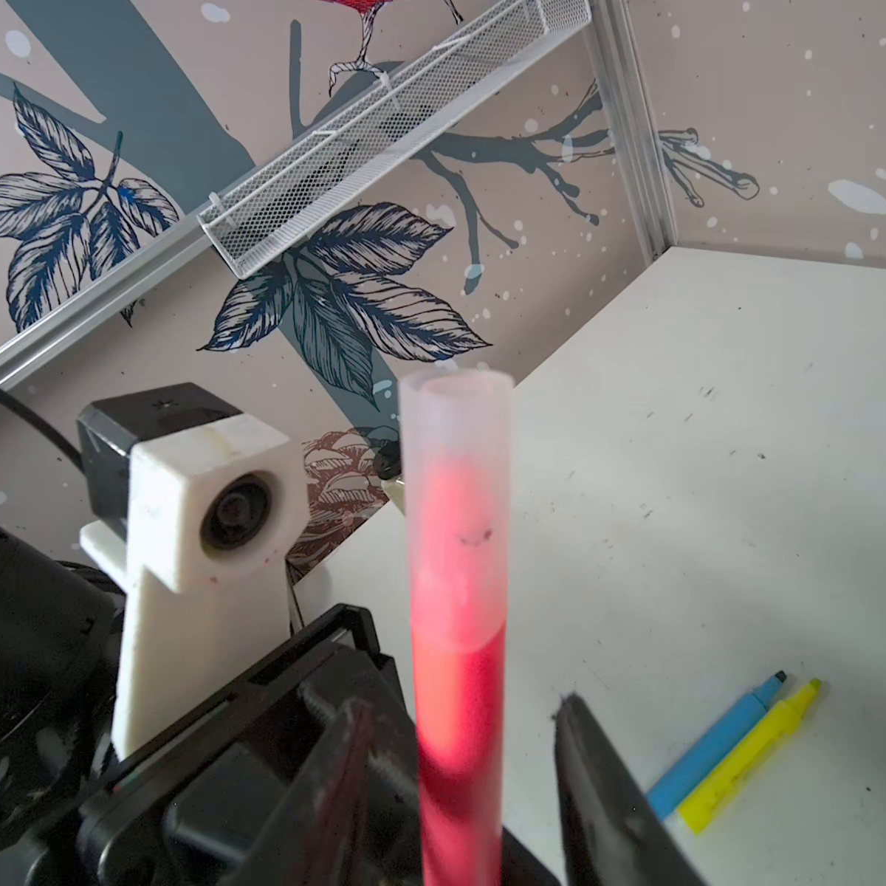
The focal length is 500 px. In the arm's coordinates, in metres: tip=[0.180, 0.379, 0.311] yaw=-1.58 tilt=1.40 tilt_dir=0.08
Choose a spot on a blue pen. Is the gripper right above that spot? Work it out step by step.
Blue pen: at (732, 727)
Spot straight below the gripper: below the image
Gap right in the image ≈ 0.058 m
Gap up in the image ≈ 0.098 m
Image right, in the arm's axes = (cos(yaw), sin(yaw)) = (cos(-1.58), sin(-1.58)) = (-0.009, -1.000)
Image up, in the arm's axes = (-sin(yaw), cos(yaw)) = (1.000, -0.009)
Move = gap right * image right + gap up * image up = 0.058 * (-0.009, -1.000) + 0.098 * (1.000, -0.009) = (0.097, -0.059) m
Target = tip + move = (0.180, 0.379) + (0.097, -0.059) = (0.277, 0.320) m
Length of the move = sqrt(0.097^2 + (-0.059)^2) = 0.114 m
Lined up (within 0.02 m)? 0.114 >= 0.02, so no
